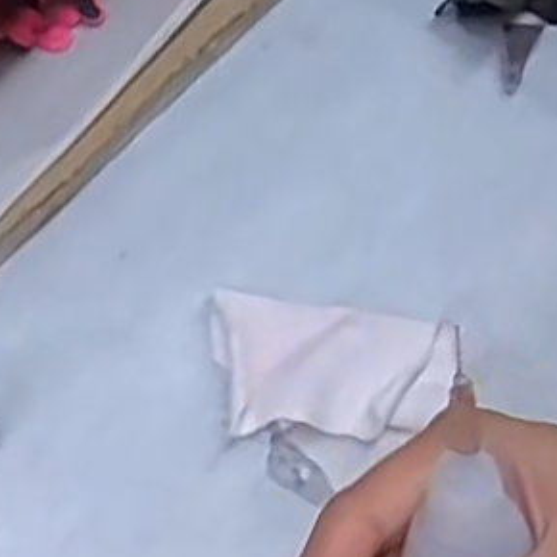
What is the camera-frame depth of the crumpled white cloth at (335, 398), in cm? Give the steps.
Edges: (214, 362), (463, 363)
Physical size across the line of sight ≈ 8.0 cm
Size in the image = √((463 - 214)² + (363 - 362)²) = 249 px
Focal length ≈ 1080 px
Depth = focal length · physical size / size in the image = 1080 · 8.0 / 249 = 34.7 cm
